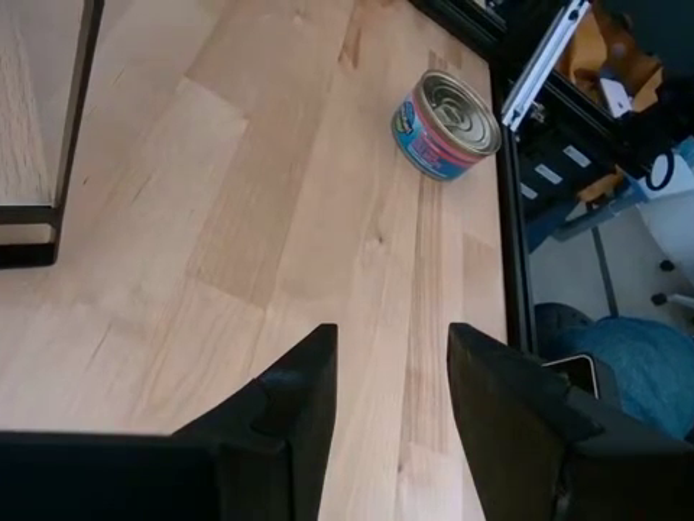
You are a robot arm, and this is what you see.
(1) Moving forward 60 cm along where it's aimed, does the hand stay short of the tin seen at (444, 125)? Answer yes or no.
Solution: no
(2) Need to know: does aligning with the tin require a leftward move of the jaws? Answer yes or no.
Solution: no
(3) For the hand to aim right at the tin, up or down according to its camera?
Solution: up
